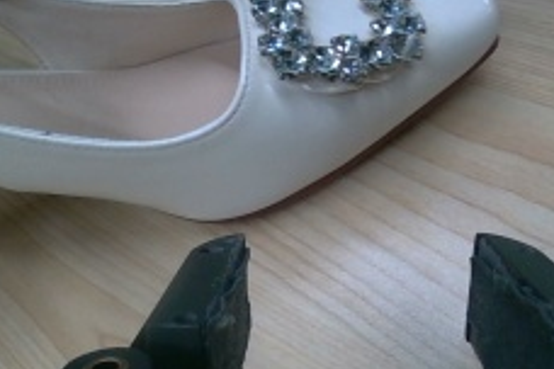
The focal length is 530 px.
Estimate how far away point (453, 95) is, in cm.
16.5
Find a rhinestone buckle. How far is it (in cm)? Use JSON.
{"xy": [348, 61], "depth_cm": 12.8}
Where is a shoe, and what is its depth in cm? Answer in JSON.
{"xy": [205, 95], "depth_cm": 18.2}
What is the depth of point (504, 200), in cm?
14.4
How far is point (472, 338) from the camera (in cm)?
9.8
